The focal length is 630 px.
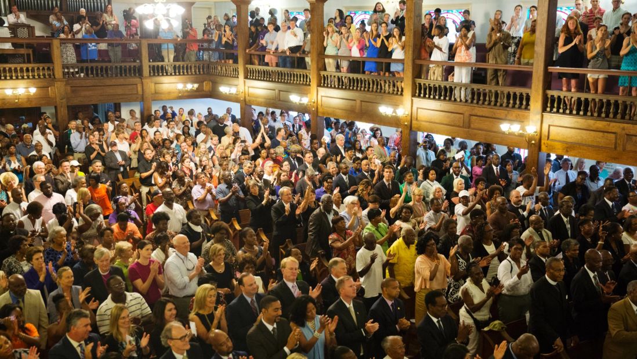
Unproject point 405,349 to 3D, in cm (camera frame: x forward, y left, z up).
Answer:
(700, -97, -189)

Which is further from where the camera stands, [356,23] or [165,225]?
[356,23]

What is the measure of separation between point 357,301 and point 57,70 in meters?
14.0

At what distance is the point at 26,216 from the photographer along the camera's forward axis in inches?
357

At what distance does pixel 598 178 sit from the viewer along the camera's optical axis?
1180 cm

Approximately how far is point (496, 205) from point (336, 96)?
287 inches

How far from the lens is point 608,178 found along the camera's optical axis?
11086 millimetres

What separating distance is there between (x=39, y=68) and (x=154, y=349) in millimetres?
13463

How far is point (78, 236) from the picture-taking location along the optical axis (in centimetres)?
846

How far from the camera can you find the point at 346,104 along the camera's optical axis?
1576 cm

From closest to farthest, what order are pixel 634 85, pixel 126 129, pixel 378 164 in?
pixel 634 85 → pixel 378 164 → pixel 126 129

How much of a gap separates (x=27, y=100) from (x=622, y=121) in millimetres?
14429

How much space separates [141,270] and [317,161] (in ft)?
21.5

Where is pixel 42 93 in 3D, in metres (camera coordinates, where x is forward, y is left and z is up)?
(17.16, 7.53, 2.35)

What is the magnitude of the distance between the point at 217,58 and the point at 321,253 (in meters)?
13.9

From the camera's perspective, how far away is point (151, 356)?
19.9 ft

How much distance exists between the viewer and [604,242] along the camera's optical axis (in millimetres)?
8445

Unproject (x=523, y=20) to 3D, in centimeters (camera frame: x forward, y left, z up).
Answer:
(1509, -490, 382)

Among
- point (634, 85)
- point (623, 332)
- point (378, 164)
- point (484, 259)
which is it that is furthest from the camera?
point (378, 164)

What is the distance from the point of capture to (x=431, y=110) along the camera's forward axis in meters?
13.7

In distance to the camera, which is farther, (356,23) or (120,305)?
(356,23)

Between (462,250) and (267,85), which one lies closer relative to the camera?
(462,250)

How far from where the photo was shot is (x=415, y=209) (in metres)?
10.0
